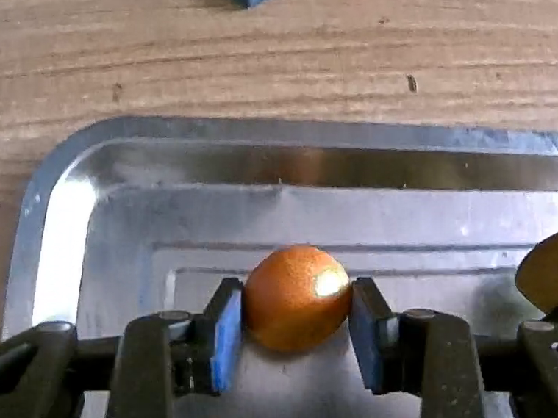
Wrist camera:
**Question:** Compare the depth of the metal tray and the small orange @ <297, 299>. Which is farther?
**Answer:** metal tray

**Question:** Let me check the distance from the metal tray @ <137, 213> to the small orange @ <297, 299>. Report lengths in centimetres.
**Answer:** 7.6

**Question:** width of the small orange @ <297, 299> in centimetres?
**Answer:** 3.3

